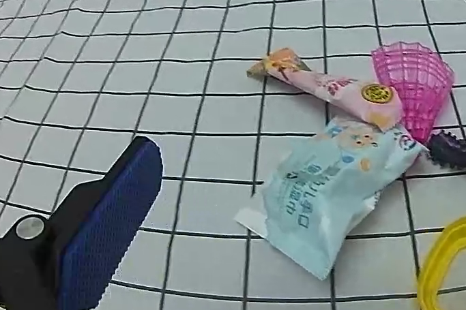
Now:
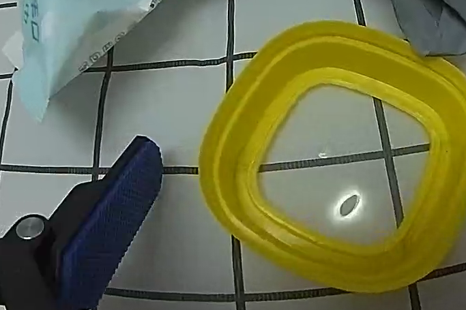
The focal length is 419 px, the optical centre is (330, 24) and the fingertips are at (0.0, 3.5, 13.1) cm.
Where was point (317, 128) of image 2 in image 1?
out of view
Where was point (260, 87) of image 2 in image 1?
[440, 251]
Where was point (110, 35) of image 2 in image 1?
[354, 224]
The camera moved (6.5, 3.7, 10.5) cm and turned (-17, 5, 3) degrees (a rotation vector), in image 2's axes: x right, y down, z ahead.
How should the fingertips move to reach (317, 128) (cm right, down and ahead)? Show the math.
Match in image 1: out of view, so can't triangulate
Depth by eye ≈ 12.5 cm
Right of the camera = (x − centre x) × depth ÷ focal length = (317 − 330) × 12.5 ÷ 419 = -0.4 cm
Down from the camera = (y − centre y) × depth ÷ focal length = (128 − 24) × 12.5 ÷ 419 = 3.1 cm
Offset = (right, down, depth) − fingertips = (-0.4, 3.1, 12.5) − (0.0, 3.5, 13.1) = (-0.4, -0.4, -0.6) cm
Between the fingers? yes
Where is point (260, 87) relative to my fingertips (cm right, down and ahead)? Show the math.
Match in image 1: (440, 251)
Lens distortion: too large to triangulate
Depth by eye ≈ 12.1 cm
Right of the camera = (x − centre x) × depth ÷ focal length = (260 − 330) × 12.1 ÷ 419 = -2.0 cm
Down from the camera = (y − centre y) × depth ÷ focal length = (87 − 24) × 12.1 ÷ 419 = 1.8 cm
Offset = (right, down, depth) − fingertips = (-2.0, 1.8, 12.1) − (0.0, 3.5, 13.1) = (-2.0, -1.7, -1.0) cm
Between the fingers? maybe
